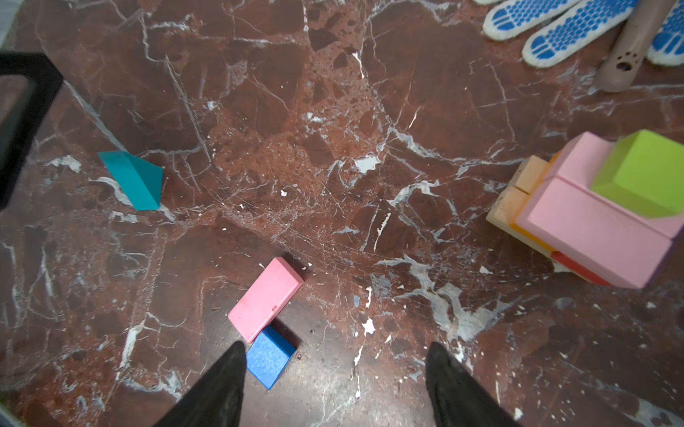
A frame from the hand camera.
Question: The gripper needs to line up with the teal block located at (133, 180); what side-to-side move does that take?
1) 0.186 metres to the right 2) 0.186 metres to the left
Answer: 2) 0.186 metres to the left

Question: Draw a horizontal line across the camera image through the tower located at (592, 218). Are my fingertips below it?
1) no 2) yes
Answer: 2) yes

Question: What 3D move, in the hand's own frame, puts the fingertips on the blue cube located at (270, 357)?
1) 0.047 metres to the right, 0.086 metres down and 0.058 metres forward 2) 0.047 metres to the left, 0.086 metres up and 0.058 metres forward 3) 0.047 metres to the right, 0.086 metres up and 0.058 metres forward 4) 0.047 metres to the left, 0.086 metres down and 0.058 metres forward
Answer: 4) 0.047 metres to the left, 0.086 metres down and 0.058 metres forward

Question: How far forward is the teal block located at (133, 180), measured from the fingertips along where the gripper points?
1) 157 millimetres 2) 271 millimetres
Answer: 1) 157 millimetres

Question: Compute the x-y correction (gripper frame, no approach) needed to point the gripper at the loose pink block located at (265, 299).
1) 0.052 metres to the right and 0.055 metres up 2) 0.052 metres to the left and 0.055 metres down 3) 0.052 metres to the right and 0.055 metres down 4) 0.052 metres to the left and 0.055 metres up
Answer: 2) 0.052 metres to the left and 0.055 metres down

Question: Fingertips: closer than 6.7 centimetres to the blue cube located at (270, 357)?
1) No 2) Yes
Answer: 1) No

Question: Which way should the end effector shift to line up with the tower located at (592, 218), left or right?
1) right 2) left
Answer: 1) right

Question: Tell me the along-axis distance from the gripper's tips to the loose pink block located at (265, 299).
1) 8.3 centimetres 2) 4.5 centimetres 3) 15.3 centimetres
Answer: 1) 8.3 centimetres

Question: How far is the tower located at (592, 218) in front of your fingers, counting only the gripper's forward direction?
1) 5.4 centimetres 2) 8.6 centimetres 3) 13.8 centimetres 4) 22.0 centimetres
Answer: 1) 5.4 centimetres

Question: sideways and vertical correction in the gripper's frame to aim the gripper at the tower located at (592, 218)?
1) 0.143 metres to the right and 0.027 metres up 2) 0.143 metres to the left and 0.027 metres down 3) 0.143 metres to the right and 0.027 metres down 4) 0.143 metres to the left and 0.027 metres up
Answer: 1) 0.143 metres to the right and 0.027 metres up

